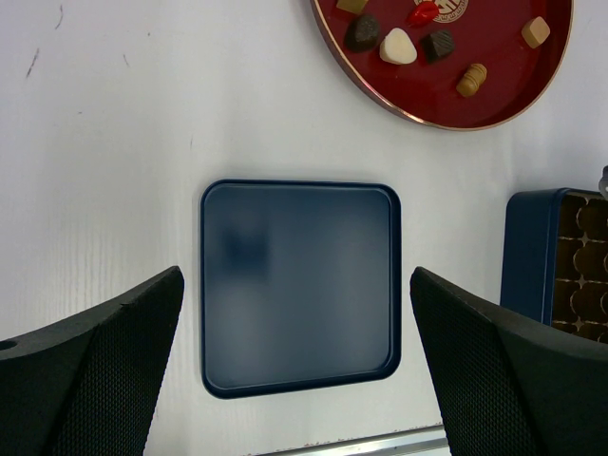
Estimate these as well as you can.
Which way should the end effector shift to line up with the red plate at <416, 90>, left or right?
I'd say right.
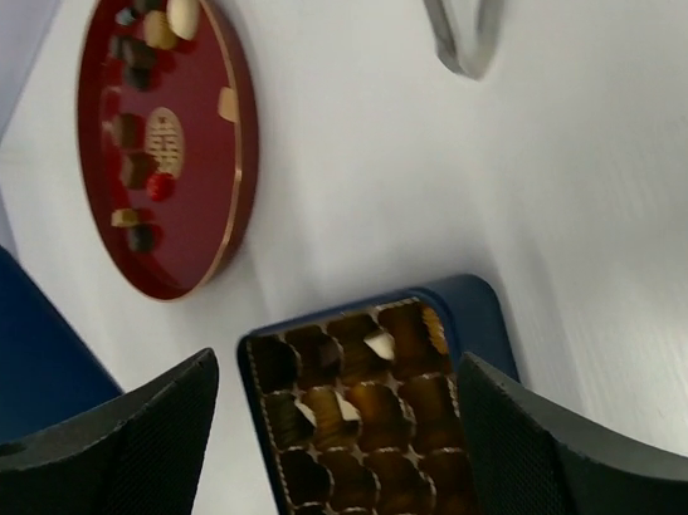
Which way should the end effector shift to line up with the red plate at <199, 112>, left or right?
I'd say left.
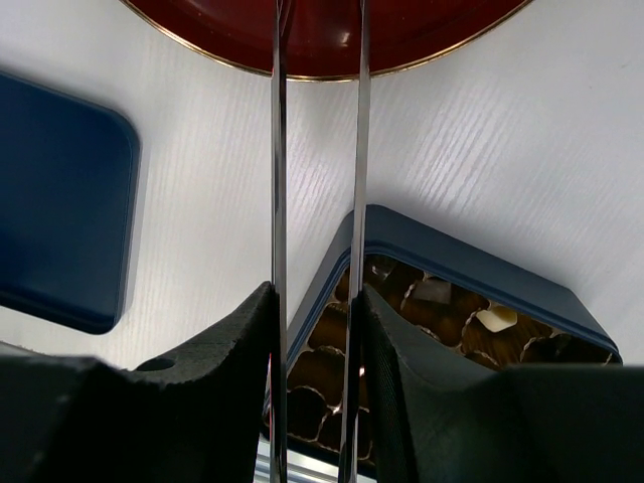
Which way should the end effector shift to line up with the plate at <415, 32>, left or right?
I'd say right.
